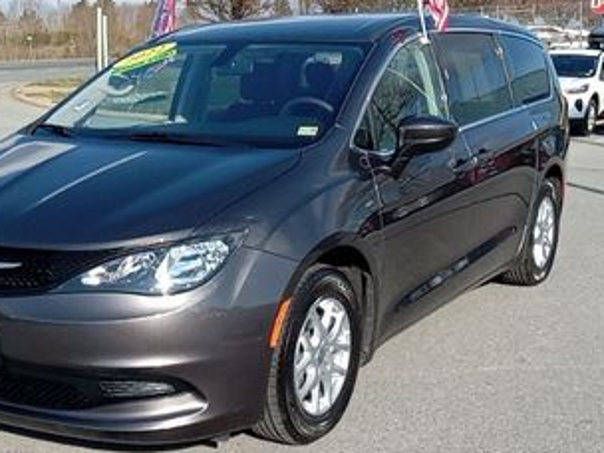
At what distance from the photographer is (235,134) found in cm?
457

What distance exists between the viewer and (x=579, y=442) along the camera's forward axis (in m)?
4.30

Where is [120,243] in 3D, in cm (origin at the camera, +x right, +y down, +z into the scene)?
(-66, 6, 353)

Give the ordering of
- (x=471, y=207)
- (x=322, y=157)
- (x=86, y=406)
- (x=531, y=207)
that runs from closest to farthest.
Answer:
(x=86, y=406), (x=322, y=157), (x=471, y=207), (x=531, y=207)

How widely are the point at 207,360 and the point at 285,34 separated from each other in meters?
2.30

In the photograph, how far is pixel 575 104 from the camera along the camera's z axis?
19.1 m

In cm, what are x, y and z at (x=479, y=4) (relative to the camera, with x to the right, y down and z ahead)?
(905, -1126, 5179)

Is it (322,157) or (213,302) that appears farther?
(322,157)

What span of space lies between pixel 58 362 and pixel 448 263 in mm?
2542

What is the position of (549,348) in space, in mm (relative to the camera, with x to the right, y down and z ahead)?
(1408, 699, 5632)

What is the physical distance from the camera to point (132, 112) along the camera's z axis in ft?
17.0

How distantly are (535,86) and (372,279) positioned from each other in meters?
3.03

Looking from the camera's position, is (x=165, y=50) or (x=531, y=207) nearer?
(x=165, y=50)

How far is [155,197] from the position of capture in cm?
381

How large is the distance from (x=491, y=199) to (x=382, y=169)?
150cm

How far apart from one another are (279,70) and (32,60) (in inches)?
2444

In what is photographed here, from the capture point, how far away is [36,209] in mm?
3795

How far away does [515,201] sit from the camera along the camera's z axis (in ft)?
20.7

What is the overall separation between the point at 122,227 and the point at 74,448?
109 cm

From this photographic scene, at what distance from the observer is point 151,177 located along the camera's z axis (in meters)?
4.02

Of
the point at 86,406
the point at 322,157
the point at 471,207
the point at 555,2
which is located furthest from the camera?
the point at 555,2

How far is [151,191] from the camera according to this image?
3.87 m

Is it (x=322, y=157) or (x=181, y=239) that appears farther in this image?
(x=322, y=157)
